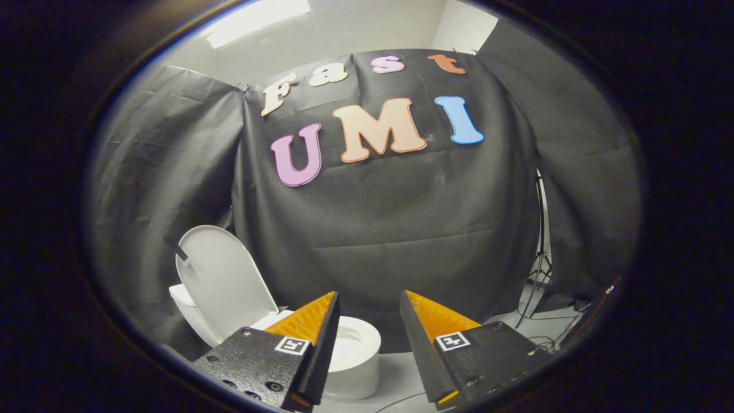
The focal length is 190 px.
The photo places the spot at pixel column 324, row 122 at a depth of 29.5 inches.
The estimated depth of the spot at pixel column 358, row 118 from the camera is 28.0 inches.
The spot at pixel column 323, row 92 lies at roughly 30.1 inches from the camera.
The 3D distance between the spot at pixel column 344, row 273 and the spot at pixel column 305, row 155 comes to 24.3 inches.
The camera sees the spot at pixel column 305, row 155 at a depth of 30.1 inches.
The range from the camera to the spot at pixel column 361, row 314 is 27.6 inches.
The distance of the spot at pixel column 358, row 118 from the spot at pixel column 361, row 314 is about 39.2 inches.
